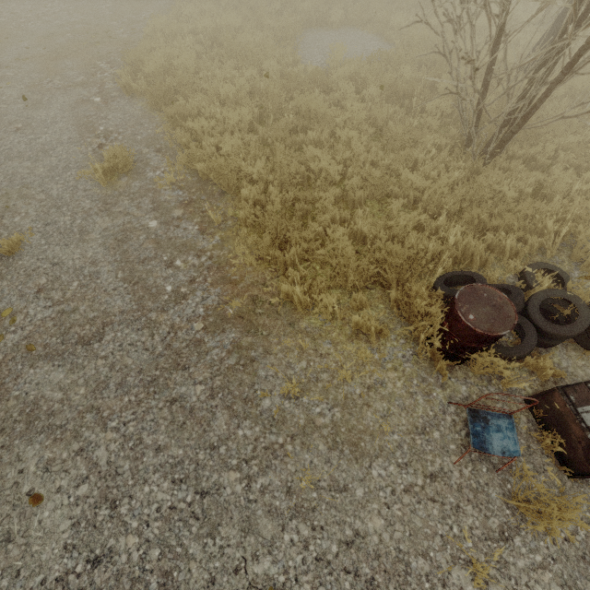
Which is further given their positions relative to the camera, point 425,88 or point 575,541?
point 425,88

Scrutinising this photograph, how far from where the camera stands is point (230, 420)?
3.20m

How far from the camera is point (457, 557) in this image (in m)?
2.58

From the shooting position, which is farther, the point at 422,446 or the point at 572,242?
the point at 572,242

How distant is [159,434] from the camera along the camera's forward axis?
3139 millimetres

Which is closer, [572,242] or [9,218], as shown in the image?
[572,242]

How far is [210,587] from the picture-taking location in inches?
98.3

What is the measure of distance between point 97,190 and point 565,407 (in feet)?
24.6

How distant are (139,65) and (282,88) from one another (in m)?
4.33

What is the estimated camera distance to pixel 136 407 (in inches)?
131

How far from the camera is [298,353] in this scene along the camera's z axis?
11.9 ft

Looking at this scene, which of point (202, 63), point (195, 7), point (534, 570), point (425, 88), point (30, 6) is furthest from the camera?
point (30, 6)

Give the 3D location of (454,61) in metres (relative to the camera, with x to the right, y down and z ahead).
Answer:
(3.94, -5.75, 7.26)

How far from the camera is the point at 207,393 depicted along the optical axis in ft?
11.1

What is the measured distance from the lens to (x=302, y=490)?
9.16ft

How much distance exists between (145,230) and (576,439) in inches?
240

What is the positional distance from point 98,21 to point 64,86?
4.82 m

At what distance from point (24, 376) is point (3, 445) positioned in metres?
0.82

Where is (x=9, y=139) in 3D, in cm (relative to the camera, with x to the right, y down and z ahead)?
(-625, -340, 646)

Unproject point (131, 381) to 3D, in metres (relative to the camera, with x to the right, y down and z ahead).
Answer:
(-1.98, 1.04, 3.56)

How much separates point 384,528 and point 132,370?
3.24m

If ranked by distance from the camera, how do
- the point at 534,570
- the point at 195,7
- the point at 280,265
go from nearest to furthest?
the point at 534,570
the point at 280,265
the point at 195,7

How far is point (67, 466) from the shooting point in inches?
118
